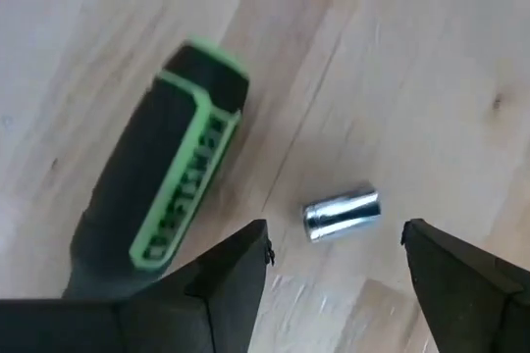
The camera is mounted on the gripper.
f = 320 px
To drag a cursor across this photo from the green-and-black screwdriver at column 162, row 212 to the small silver socket at column 340, row 216, which way would you move the mouse, right or left?
(A) right (B) left
(A)
To guide a person at the camera from the small silver socket at column 340, row 216 to the green-and-black screwdriver at column 162, row 212, do I say go right or left?
(A) left (B) right
(A)
